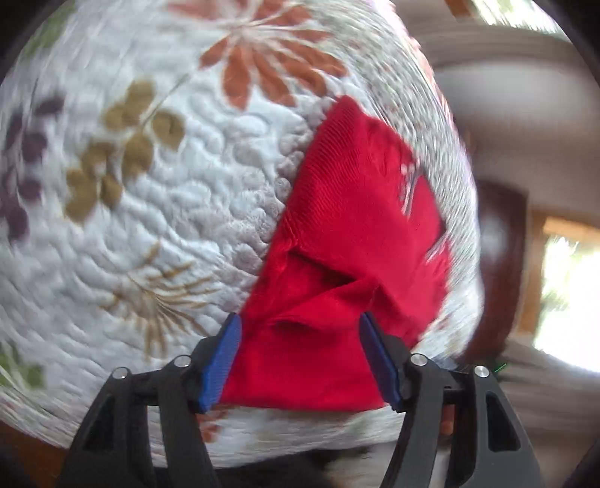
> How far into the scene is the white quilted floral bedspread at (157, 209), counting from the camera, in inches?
approx. 4.6 in
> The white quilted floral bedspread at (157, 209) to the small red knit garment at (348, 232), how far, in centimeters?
approx. 16.7 cm
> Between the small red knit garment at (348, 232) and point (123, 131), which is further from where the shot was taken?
the small red knit garment at (348, 232)
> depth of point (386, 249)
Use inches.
approx. 10.3 in
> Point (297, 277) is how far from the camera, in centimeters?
approx. 20.1 cm
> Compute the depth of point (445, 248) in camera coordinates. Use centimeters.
approx. 40.2 cm
